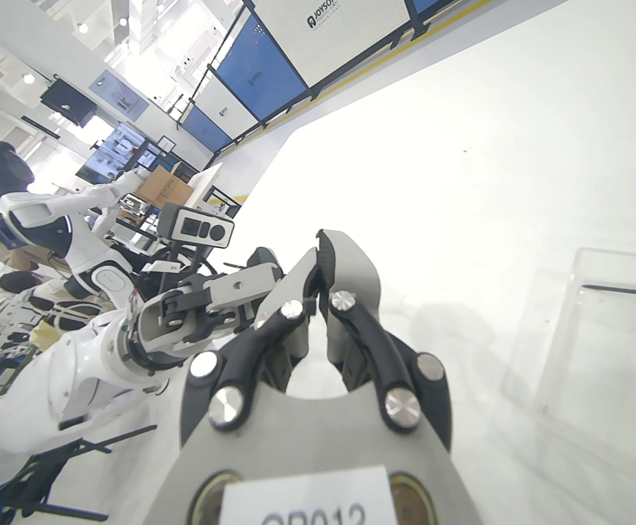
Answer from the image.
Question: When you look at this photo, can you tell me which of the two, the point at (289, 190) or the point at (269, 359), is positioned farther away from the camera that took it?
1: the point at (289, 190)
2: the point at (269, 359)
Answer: 1

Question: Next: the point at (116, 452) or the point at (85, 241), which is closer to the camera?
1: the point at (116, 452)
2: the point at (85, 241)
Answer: 2

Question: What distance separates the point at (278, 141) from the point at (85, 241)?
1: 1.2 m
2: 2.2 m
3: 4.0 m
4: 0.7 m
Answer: 2

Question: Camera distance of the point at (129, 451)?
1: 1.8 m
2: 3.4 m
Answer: 1

